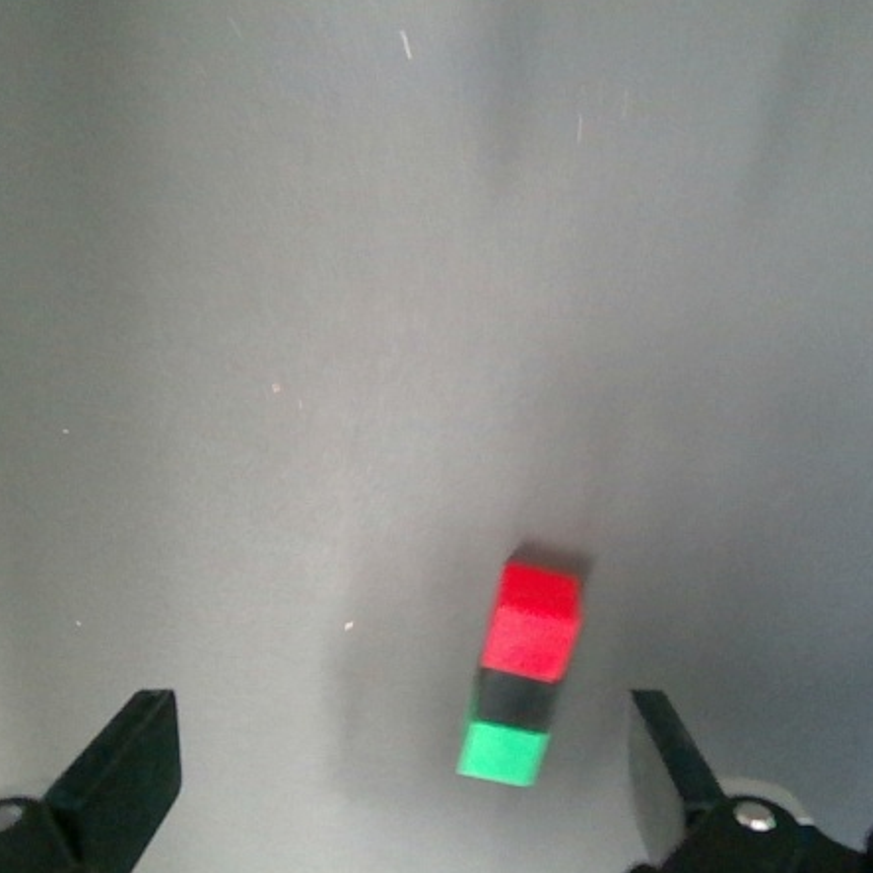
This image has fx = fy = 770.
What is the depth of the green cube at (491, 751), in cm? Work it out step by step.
Real size: about 3.9 cm
Edge pixels: (464, 746), (541, 761)
Apparent size = sqrt((541 - 464)^2 + (761 - 746)^2) = 78 px
Distance = focal length * real size / apparent size = 770 * 3.9 / 78 = 38.5 cm
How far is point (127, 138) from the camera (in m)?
0.300
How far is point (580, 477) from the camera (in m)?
0.340
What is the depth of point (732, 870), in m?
0.093
